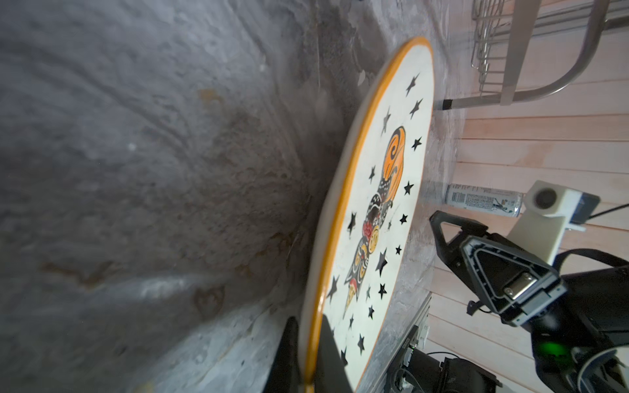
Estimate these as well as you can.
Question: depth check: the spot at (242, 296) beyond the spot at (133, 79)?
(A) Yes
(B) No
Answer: (A) Yes

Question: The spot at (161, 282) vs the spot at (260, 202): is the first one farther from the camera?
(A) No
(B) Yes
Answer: (A) No

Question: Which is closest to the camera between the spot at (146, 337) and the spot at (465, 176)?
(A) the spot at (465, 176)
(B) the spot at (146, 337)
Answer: (B) the spot at (146, 337)

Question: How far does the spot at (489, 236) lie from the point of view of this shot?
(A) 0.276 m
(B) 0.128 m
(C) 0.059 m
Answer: (A) 0.276 m

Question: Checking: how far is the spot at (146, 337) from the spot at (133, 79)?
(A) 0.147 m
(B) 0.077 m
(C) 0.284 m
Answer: (B) 0.077 m

